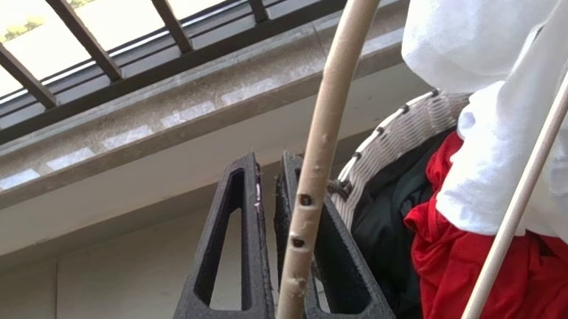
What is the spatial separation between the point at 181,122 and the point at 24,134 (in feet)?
0.98

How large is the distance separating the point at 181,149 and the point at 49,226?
0.35m

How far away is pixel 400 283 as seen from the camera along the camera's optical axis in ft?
1.81

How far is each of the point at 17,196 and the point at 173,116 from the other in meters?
0.33

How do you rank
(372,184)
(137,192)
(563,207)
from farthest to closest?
(137,192) → (372,184) → (563,207)

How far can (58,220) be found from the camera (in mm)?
923

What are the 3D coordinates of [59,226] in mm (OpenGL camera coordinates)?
(-465, -138, -939)

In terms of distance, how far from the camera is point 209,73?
81.3 cm

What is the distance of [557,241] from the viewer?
1.487 feet

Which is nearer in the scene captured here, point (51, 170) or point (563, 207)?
point (563, 207)

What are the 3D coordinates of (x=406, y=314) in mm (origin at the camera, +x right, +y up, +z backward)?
(134, -173, -540)

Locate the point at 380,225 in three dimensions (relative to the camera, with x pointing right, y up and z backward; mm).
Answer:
(113, -79, -588)

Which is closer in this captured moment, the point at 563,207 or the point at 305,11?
the point at 563,207

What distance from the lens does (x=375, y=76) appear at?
79.3 cm

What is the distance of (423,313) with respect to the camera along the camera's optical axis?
0.51 m

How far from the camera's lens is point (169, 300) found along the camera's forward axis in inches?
36.49

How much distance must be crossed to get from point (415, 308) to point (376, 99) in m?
0.41

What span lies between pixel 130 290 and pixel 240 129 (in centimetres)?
42.6

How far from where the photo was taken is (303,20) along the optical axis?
757 millimetres

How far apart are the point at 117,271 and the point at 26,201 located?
0.806 feet

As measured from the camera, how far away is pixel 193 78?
0.82 meters

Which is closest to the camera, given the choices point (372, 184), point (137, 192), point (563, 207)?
point (563, 207)
